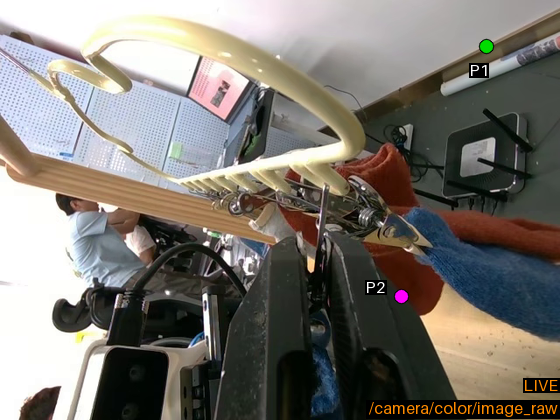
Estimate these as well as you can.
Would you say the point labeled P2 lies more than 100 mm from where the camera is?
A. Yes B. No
B. No
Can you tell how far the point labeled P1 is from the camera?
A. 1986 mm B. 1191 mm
B. 1191 mm
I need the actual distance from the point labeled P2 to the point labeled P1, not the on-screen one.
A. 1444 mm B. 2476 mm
A. 1444 mm
